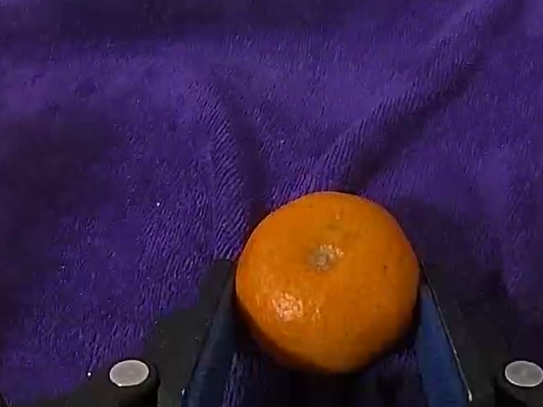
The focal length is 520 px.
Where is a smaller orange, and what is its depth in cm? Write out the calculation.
Position in the image: (327, 271)
Endpoints: (249, 326), (407, 240)
Size in the image = sqrt((407 - 249)**2 + (326 - 240)**2) = 180 px
Actual size ~ 3.7 cm
Distance = focal length * actual size / size in the image = 520 * 3.7 / 180 = 10.7 cm
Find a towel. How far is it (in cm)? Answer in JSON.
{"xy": [51, 153], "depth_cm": 16.9}
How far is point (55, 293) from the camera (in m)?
0.135
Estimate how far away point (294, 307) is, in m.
0.095
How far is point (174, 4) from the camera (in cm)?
18.6
